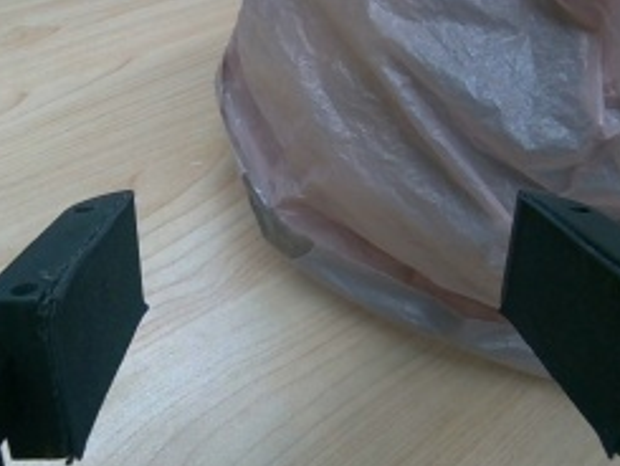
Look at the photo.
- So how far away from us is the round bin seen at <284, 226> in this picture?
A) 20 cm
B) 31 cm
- A) 20 cm
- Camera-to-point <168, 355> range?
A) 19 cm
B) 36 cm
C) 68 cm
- A) 19 cm
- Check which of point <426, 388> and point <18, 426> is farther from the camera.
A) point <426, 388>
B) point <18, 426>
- A) point <426, 388>
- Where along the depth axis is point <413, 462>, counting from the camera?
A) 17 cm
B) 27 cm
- A) 17 cm
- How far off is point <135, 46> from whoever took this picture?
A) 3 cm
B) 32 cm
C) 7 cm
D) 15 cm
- B) 32 cm
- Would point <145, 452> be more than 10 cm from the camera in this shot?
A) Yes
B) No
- A) Yes
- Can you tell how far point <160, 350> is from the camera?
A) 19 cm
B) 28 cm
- A) 19 cm
